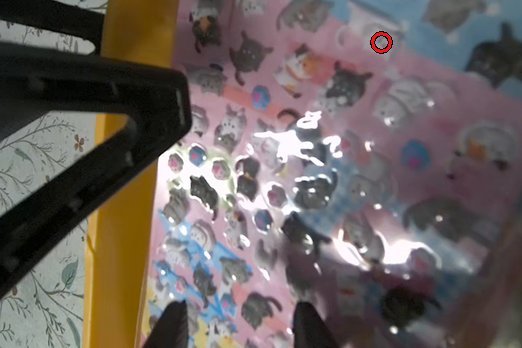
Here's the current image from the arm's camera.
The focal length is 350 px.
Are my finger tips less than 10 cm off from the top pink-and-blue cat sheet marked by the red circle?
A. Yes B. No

A.

